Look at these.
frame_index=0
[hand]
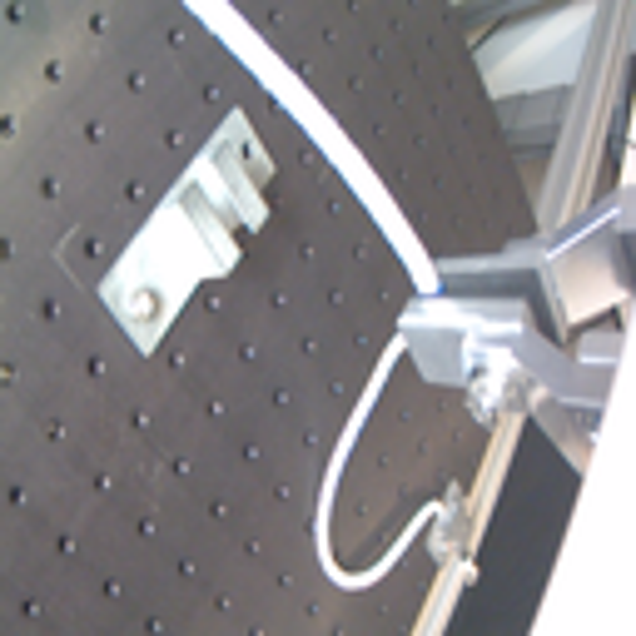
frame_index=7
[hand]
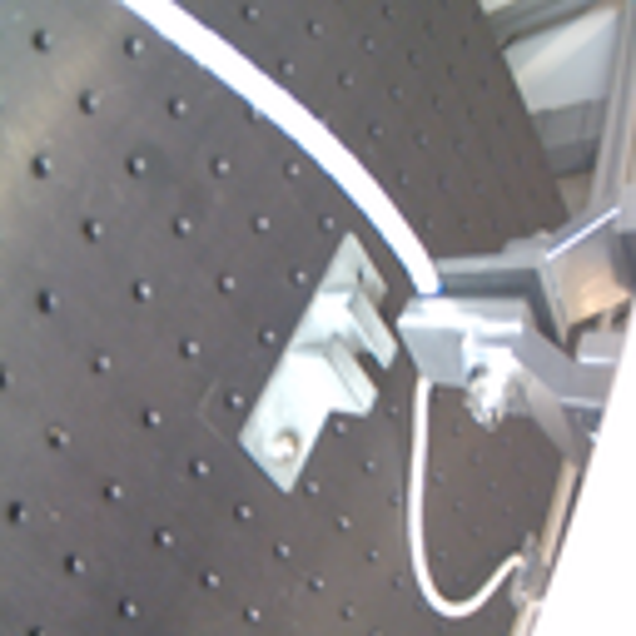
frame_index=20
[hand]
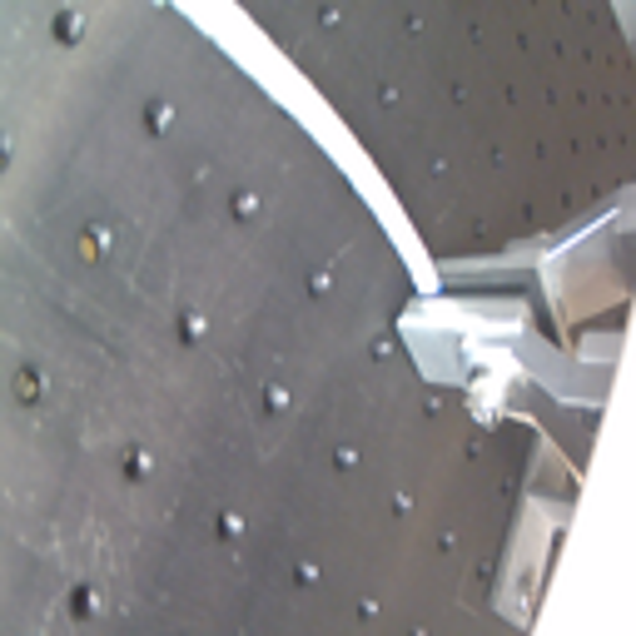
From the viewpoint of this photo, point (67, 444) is 12.5cm away.
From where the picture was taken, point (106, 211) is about 13.2cm away.
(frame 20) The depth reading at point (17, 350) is 11.8cm.
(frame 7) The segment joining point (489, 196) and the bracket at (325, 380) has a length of 16.8cm.
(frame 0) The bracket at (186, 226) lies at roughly 20.9cm from the camera.
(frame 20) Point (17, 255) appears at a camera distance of 11.8cm.
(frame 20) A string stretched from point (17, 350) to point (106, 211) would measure 3.6cm.
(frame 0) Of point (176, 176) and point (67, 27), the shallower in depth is point (67, 27).
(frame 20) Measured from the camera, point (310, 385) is 17.1cm away.
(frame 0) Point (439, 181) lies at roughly 33.7cm from the camera.
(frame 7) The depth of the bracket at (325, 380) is 22.5cm.
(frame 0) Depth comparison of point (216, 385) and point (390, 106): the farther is point (390, 106).
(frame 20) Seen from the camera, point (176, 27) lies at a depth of 14.4cm.
